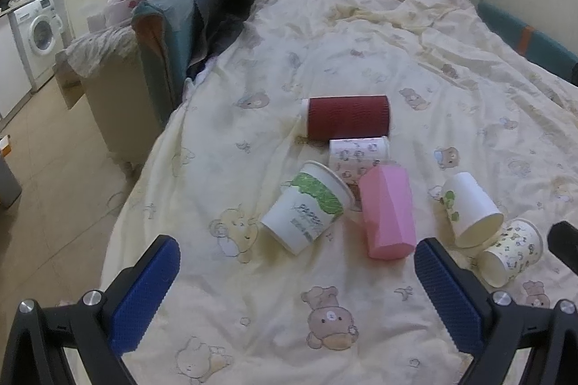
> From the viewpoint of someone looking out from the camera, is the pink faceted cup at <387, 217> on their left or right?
Right.
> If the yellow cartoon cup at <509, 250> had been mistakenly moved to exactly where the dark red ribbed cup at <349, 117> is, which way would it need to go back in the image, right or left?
Right.
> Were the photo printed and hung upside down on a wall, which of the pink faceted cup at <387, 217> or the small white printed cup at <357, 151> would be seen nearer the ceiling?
The pink faceted cup.
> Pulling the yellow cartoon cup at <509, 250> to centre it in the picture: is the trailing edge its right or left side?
Right.
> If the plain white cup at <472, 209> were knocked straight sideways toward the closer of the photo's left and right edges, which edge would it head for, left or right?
Right.
